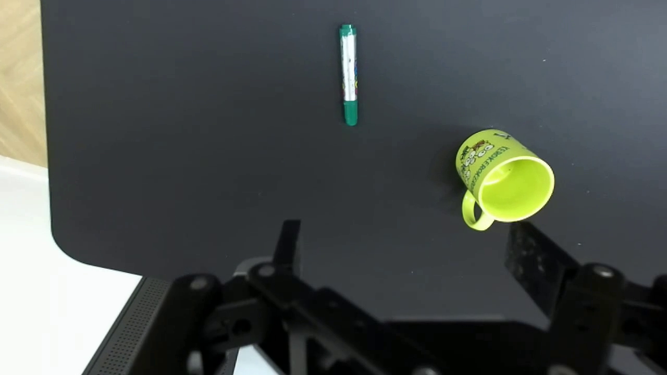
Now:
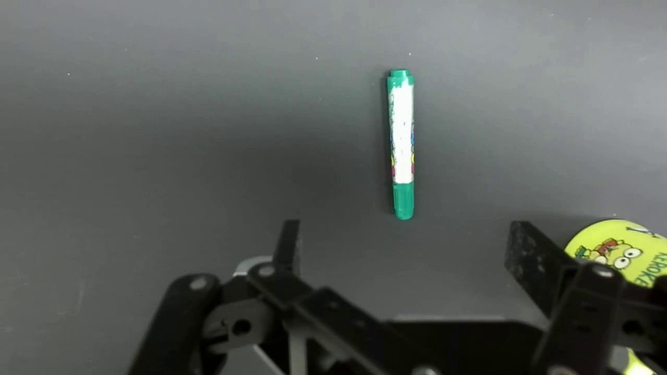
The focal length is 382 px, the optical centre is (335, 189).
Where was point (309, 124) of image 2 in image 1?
[288, 59]
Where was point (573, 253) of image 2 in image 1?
[462, 151]
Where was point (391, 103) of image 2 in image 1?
[341, 46]
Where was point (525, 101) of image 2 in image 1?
[432, 47]
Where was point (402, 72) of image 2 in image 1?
[349, 25]
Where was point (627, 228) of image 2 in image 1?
[494, 134]
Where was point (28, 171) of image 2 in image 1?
[100, 87]
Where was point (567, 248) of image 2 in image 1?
[460, 148]
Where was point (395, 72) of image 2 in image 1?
[344, 25]
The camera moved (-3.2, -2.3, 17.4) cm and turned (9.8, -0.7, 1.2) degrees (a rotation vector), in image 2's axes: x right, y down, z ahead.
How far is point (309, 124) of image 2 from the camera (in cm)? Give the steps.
Same point in image 1: (288, 59)
Lens distortion: small
Corrected for the turn = (288, 59) rotated by (-9.8, 0.7, -1.2) degrees = (293, 130)
Shift in x = 293 - 309 = -16 px
Pixels from centre = 293 - 335 = -42 px
Depth = (focal length × move right - pixels from centre × move ahead) / shift = (382 × (-3.2) - (-42) × 17.4) / (-16) = (-1222.4 - (-730.8)) / (-16) = -491.6 / (-16) = 30.7 cm
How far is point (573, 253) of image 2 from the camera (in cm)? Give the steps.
Same point in image 1: (462, 151)
Lens distortion: small
Corrected for the turn = (462, 151) rotated by (-9.8, 0.7, -1.2) degrees = (467, 214)
Shift in x = 467 - 573 = -106 px
Pixels from centre = 467 - 335 = 132 px
Depth = (focal length × move right - pixels from centre × move ahead) / shift = (382 × (-3.2) - 132 × 17.4) / (-106) = (-1222.4 - 2296.8) / (-106) = -3519.2 / (-106) = 33.2 cm
